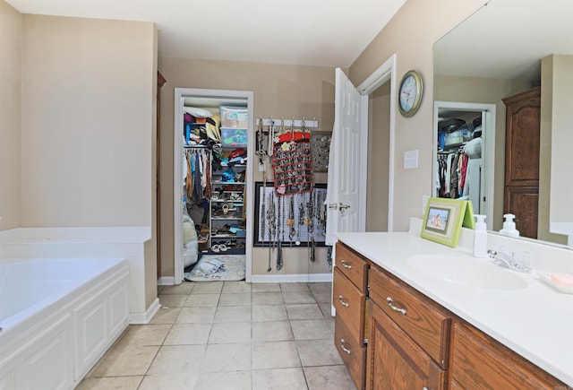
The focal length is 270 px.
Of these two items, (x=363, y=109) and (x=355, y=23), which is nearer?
(x=355, y=23)

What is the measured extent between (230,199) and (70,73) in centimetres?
282

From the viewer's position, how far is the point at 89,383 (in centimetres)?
161

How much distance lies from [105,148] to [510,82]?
2.81 m

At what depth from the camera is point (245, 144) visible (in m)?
4.55

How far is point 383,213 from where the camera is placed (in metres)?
2.88

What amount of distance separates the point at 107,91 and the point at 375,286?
259 centimetres

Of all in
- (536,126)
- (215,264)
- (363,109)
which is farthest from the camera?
(215,264)

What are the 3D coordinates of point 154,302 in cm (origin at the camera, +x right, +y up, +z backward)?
(-121, -98, -251)

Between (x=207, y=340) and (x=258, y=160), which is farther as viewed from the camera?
(x=258, y=160)

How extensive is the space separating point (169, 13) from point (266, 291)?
9.10 feet

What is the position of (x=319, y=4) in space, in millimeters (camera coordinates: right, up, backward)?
(250, 1460, -2098)

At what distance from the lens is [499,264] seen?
1.12m

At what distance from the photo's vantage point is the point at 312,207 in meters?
3.30

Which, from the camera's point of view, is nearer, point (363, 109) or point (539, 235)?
point (539, 235)

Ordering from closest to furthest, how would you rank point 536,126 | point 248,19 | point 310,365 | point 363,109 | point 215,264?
point 536,126, point 310,365, point 248,19, point 363,109, point 215,264

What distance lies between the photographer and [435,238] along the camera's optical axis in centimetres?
155

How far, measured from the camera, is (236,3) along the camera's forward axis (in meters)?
2.10

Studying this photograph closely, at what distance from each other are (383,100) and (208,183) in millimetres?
2893

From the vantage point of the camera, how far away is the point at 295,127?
3240 millimetres

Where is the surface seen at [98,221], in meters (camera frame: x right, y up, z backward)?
(-1.64, -0.23, -2.38)

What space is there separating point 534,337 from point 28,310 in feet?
6.16

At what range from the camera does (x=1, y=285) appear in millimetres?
1920
